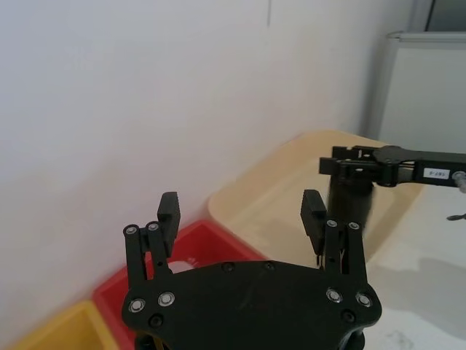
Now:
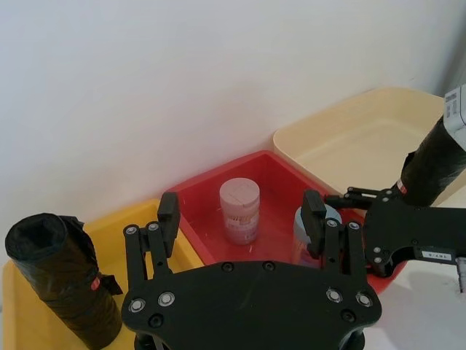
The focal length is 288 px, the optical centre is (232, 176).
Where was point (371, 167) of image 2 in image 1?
hidden
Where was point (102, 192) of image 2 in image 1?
[9, 315]
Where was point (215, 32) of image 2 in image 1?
[124, 123]
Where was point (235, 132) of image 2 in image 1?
hidden
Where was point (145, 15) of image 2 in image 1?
[38, 124]
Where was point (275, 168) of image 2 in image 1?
[211, 240]
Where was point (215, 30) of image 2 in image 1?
[124, 122]
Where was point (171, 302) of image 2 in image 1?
on the gripper
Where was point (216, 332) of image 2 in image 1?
on the gripper
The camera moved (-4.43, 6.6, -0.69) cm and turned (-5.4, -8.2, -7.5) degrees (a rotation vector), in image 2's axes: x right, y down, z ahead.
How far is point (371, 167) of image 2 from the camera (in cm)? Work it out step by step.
Match in image 1: hidden, so can't triangulate
Depth ≈ 52.5 cm
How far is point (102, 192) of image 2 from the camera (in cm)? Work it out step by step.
Match in image 1: (9, 315)
Lens distortion: small
Without the rotation = (9, 315) rotated by (5.4, 8.2, 7.5) degrees = (62, 248)
Shift in y = 248 - 192 = 56 px
Pixels from centre = 248 - 176 = 72 px
Depth = (focal length · move down - pixels from centre · move ahead) / shift = (288 · 6.6 - 72 · (-0.69)) / 56 = (1900.8 - (-49.68)) / 56 = 1950.48 / 56 = 34.8 cm
